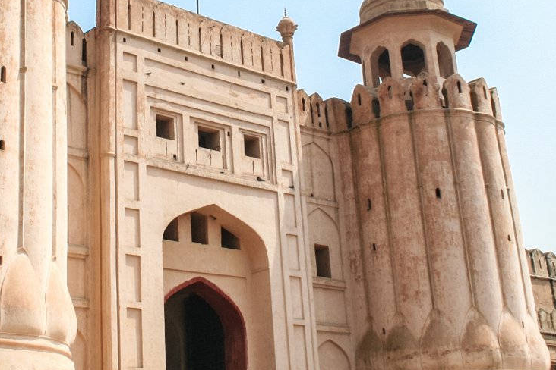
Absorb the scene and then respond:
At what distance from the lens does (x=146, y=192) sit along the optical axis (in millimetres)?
19796

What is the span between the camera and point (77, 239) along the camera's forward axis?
18.7m

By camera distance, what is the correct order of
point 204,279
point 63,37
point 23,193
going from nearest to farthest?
1. point 23,193
2. point 63,37
3. point 204,279

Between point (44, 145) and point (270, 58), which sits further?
point (270, 58)

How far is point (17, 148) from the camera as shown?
15128mm

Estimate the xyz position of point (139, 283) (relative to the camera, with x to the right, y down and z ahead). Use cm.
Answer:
(-255, 181, 1904)

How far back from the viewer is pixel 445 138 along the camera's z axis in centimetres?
2400

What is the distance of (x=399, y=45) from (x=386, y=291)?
20.3 feet

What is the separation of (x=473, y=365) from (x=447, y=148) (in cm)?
490

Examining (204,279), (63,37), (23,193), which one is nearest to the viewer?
(23,193)

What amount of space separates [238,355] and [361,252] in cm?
421

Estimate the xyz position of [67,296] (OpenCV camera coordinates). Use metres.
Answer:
(-3.19, 1.69, 15.66)

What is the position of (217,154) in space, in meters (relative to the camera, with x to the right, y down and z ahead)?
(-1.27, -0.65, 21.68)

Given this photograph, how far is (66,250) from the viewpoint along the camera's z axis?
55.2 feet

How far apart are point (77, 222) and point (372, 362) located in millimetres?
7837

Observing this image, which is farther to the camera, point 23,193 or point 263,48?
point 263,48

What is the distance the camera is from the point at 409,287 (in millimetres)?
23096

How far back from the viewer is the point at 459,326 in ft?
73.7

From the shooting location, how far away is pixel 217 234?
2184 centimetres

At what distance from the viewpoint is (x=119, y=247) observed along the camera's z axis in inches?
744

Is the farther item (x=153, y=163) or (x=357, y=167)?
(x=357, y=167)

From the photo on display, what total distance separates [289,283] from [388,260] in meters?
2.70

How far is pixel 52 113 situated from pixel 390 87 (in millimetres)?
10207
